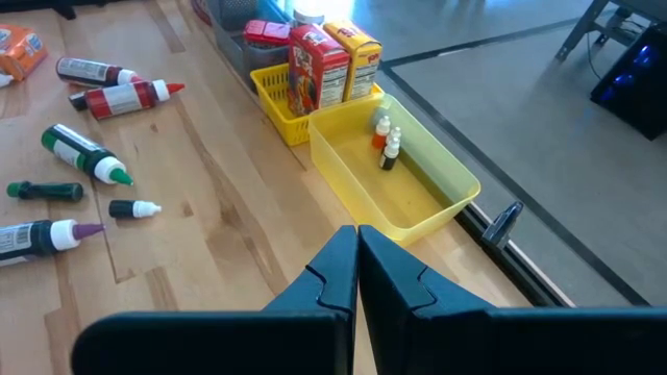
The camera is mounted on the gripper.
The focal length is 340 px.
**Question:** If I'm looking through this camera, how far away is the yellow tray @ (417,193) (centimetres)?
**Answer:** approx. 42.8 centimetres

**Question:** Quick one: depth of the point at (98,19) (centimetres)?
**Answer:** approx. 58.7 centimetres

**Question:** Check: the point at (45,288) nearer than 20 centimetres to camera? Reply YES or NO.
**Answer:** NO

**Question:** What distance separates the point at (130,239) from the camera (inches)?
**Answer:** approx. 13.5 inches

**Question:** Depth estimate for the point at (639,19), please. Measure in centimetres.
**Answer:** approx. 225.3 centimetres

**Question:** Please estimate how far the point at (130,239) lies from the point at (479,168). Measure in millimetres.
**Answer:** approx. 1646 millimetres

